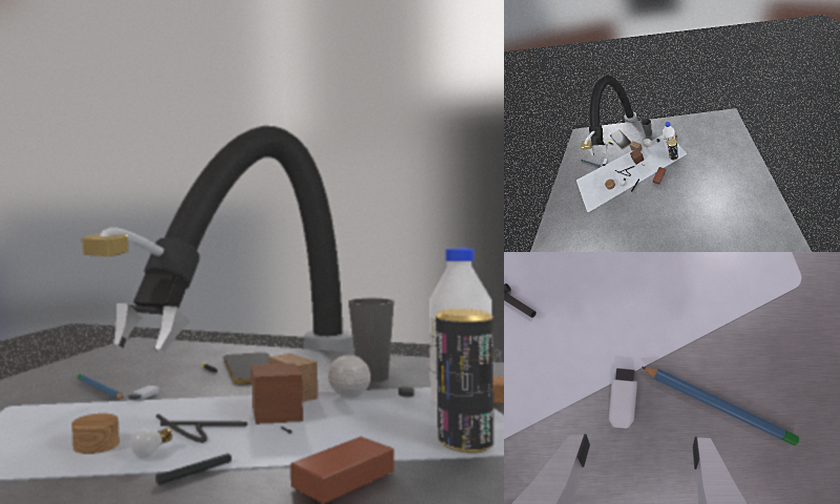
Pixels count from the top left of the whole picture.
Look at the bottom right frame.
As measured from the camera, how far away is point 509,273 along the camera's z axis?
0.589 ft

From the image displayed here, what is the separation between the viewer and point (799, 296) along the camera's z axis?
0.644ft

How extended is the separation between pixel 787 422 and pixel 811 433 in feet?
0.083

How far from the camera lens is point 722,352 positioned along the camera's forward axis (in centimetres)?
19.6

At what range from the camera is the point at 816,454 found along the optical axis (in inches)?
8.21

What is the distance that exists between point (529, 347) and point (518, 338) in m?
0.010

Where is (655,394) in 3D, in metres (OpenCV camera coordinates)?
(-0.014, 0.014, 0.195)

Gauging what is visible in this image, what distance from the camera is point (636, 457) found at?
199mm

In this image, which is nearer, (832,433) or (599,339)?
(599,339)

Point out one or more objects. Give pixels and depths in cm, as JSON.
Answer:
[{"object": "pen", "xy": [722, 405], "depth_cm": 18.9}, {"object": "plug", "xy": [622, 399], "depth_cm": 18.3}]

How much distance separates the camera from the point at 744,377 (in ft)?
0.653

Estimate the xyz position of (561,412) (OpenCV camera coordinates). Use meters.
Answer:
(-0.091, 0.028, 0.192)

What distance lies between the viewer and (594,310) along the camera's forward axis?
0.609 feet

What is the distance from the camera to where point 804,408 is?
0.671 feet

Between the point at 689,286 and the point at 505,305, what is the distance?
0.144 meters
